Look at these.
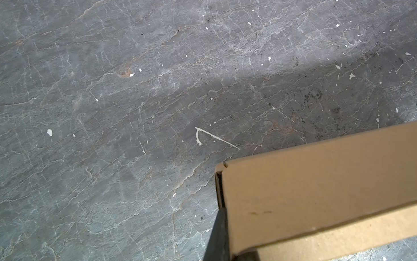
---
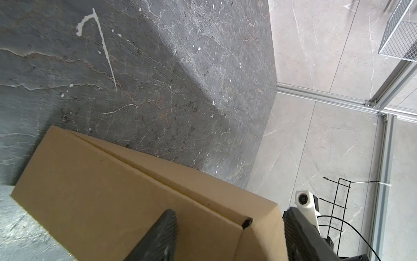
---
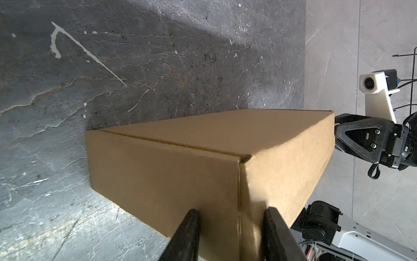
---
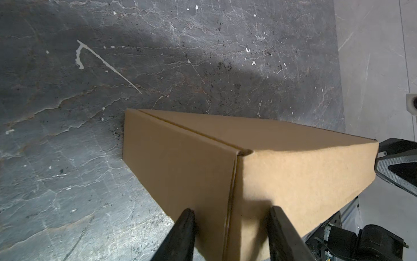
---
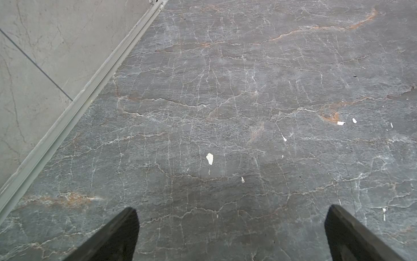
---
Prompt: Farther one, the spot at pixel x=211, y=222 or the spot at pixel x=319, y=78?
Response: the spot at pixel x=319, y=78

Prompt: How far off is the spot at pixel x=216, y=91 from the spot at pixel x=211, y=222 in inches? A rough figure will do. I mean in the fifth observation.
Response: about 5 in

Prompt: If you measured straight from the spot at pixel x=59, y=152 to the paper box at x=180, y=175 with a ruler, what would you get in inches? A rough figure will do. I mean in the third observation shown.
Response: about 5 in

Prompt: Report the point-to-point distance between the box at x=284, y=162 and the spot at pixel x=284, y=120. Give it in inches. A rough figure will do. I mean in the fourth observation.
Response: about 13 in

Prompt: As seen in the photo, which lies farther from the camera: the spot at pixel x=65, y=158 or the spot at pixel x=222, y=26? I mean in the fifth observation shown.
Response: the spot at pixel x=222, y=26

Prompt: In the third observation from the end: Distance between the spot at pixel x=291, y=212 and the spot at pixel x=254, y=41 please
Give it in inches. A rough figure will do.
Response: about 14 in

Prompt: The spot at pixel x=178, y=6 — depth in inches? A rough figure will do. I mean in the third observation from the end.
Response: about 9 in

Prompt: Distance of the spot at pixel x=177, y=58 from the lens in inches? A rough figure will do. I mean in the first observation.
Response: about 12 in

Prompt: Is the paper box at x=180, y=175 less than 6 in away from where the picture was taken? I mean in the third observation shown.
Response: yes

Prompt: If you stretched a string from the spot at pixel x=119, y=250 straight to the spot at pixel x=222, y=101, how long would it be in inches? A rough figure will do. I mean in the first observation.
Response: about 9 in

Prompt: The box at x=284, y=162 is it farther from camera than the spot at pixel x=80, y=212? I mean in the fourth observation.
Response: no

